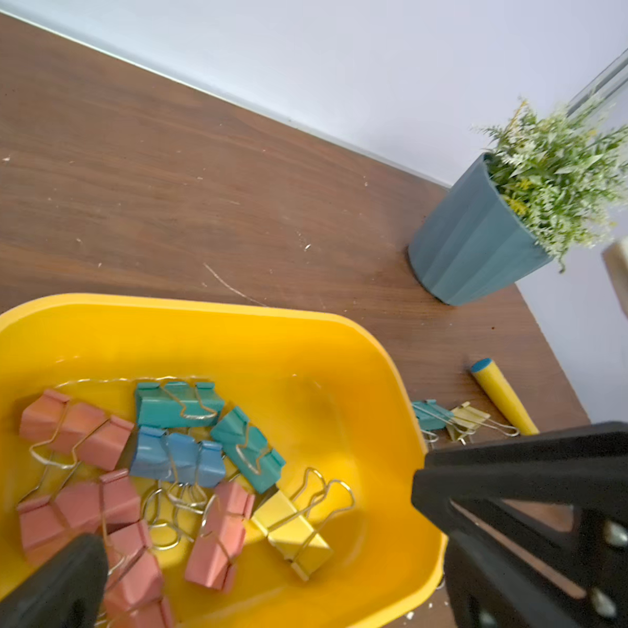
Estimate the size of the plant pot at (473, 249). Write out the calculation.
Physical size ≈ 11.3 cm
Edges: (441, 202), (498, 290)
Apparent size = √((498 - 441)² + (290 - 202)²) = 105 px
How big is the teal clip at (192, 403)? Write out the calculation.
Physical size ≈ 5.4 cm
Edges: (136, 406), (223, 402)
Apparent size = √((223 - 136)² + (406 - 402)²) = 87 px
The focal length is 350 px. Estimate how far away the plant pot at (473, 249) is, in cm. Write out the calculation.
Distance = focal length × physical size / apparent size = 350 × 11.3 / 105 = 37.7 cm
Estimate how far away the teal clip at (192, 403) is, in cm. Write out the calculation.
Distance = focal length × physical size / apparent size = 350 × 5.4 / 87 = 21.7 cm
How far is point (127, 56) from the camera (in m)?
0.38
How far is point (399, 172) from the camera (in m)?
0.55
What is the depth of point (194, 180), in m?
0.34
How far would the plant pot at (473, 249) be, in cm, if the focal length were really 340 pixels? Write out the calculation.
Distance = focal length × physical size / apparent size = 340 × 11.3 / 105 = 36.6 cm
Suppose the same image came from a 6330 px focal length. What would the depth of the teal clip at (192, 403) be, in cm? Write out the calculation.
Distance = focal length × physical size / apparent size = 6330 × 5.4 / 87 = 392.9 cm
